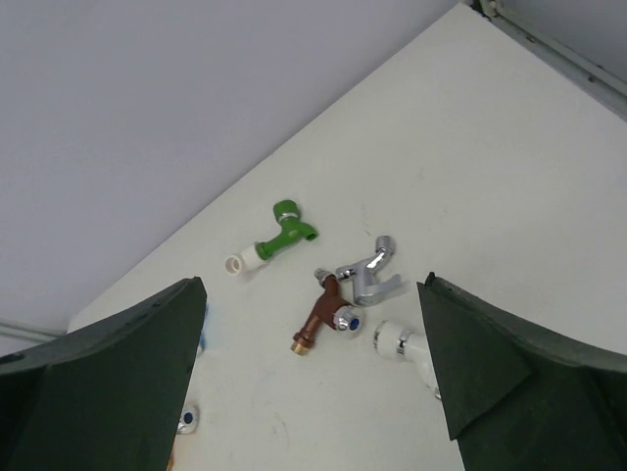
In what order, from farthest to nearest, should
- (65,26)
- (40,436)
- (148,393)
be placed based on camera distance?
1. (65,26)
2. (148,393)
3. (40,436)

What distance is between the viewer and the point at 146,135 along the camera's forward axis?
0.637 metres

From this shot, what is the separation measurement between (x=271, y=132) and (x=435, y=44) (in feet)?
1.006

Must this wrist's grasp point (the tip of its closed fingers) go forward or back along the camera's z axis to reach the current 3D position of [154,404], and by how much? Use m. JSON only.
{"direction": "back", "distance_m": 0.047}

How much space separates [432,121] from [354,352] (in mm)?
326

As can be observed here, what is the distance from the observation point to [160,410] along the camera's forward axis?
0.348ft

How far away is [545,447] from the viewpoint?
71 mm

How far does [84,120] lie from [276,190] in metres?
0.318

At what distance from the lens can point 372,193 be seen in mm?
533

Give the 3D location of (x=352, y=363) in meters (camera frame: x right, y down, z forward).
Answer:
(0.044, 0.143, 0.445)

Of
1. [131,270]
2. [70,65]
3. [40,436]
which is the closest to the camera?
[40,436]

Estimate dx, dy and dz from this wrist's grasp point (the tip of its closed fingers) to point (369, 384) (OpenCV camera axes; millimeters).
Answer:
(63, 141, 273)

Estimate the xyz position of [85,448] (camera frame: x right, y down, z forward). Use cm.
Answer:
(-4.5, 4.1, 7.4)

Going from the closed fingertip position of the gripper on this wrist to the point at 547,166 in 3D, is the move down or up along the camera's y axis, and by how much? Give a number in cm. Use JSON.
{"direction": "up", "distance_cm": 9.6}

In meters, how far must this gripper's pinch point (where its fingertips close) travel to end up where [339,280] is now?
0.342

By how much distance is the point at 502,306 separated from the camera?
1.229 feet

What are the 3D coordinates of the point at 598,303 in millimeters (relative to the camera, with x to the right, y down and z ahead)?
(247, 55, 329)

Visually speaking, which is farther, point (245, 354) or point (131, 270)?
point (131, 270)

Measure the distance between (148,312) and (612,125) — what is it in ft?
1.528

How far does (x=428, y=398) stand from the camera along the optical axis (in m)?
0.378

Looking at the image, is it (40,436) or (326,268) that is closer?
(40,436)

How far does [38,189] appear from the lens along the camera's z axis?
2.159ft

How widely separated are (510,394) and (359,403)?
14.56 inches

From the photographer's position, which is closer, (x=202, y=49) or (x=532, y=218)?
(x=532, y=218)

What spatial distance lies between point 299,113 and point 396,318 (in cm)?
41.8

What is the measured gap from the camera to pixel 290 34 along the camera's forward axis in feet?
1.889

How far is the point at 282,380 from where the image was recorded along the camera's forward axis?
49.4 centimetres
